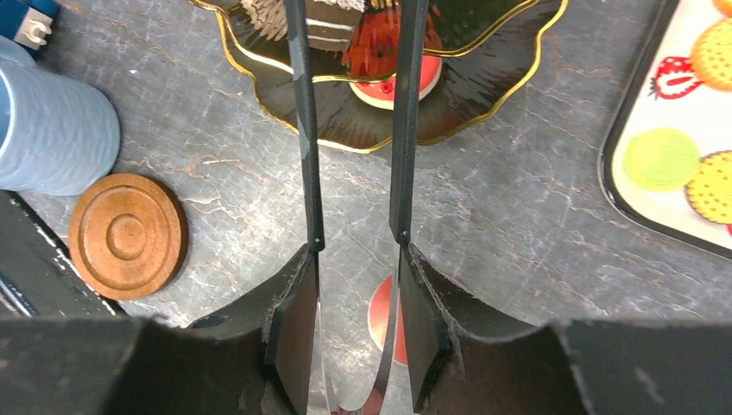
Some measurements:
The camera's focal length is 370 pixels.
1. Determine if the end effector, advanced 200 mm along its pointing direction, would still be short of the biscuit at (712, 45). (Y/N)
N.
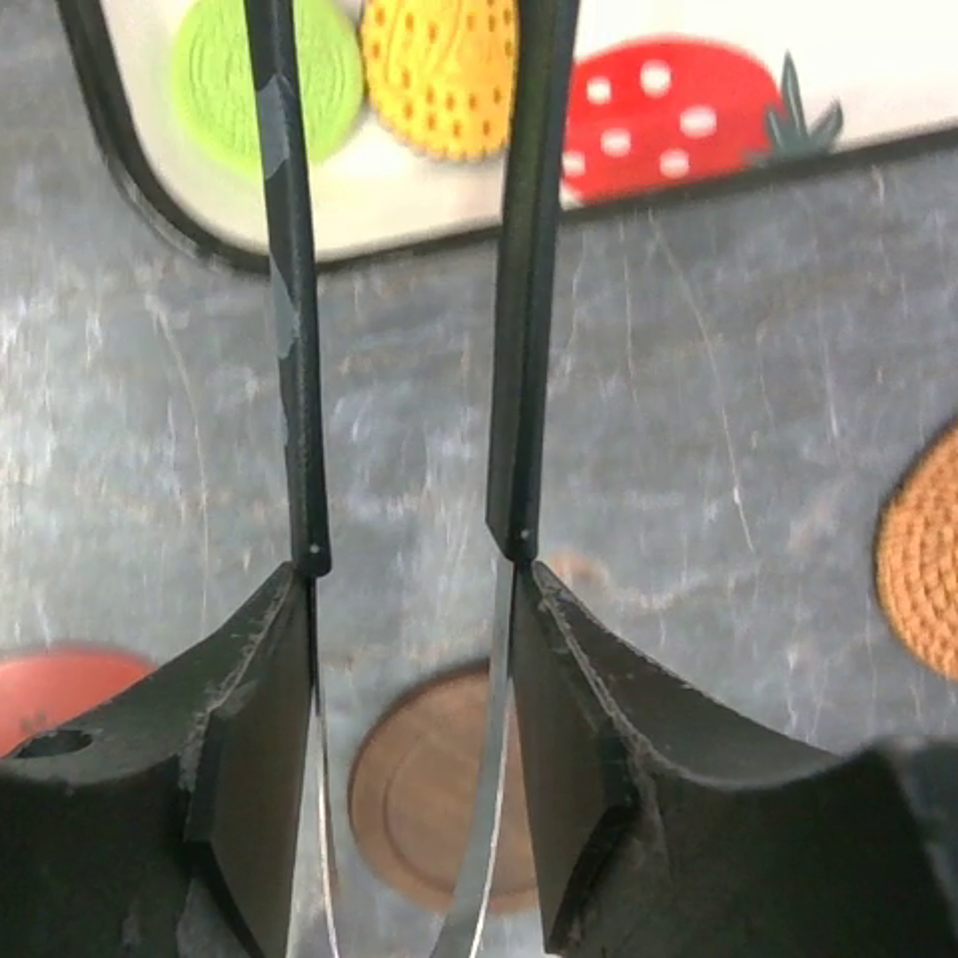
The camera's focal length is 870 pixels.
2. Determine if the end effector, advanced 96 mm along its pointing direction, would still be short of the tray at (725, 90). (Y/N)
Y.
